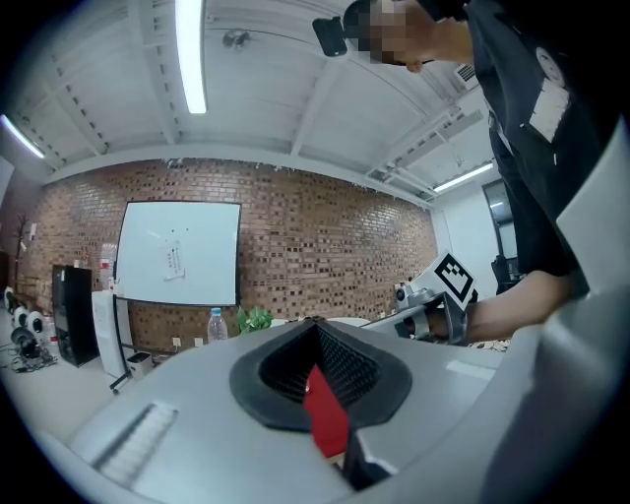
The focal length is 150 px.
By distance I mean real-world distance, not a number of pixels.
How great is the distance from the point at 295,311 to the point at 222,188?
167.7 cm

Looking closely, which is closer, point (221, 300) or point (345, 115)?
point (221, 300)

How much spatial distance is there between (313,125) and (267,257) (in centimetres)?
186.1

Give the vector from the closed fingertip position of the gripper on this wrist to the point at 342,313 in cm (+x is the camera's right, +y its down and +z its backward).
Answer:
(34.1, 78.4, -173.4)

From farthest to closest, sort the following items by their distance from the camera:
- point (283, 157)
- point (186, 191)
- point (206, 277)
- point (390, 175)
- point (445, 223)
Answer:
point (445, 223), point (390, 175), point (283, 157), point (186, 191), point (206, 277)

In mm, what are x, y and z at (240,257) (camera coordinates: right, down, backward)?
(-793, 80, -1478)

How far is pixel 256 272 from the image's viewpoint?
1.519 meters

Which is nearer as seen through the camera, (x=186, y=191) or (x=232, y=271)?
(x=232, y=271)

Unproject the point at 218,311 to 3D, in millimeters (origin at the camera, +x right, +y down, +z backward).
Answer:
(-323, 205, -421)

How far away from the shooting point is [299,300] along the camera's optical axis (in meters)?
1.655

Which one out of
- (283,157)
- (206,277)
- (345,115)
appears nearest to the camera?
(206,277)

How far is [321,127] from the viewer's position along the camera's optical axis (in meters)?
1.720

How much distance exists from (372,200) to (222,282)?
2.533 metres

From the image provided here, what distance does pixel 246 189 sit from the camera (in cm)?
163.5

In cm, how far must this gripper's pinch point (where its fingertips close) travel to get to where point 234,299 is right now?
127.8

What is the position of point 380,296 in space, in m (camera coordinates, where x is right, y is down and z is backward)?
(1.015, 0.735, -2.156)

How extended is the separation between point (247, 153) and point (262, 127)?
419 mm

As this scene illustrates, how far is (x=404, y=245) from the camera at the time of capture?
8.590 feet

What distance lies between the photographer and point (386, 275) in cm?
228.3

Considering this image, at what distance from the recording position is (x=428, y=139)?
5.804 ft

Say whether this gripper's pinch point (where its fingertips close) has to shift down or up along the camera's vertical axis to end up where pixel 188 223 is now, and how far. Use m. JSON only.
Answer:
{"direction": "up", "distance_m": 0.281}

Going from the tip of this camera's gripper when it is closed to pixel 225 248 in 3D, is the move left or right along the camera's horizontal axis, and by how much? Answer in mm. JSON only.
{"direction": "left", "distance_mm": 780}

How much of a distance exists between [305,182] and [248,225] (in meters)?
1.008

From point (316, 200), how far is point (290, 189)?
0.380 metres

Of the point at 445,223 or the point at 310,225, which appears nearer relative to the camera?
the point at 310,225

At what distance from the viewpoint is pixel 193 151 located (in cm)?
140.7

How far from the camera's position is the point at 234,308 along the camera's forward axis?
4.421ft
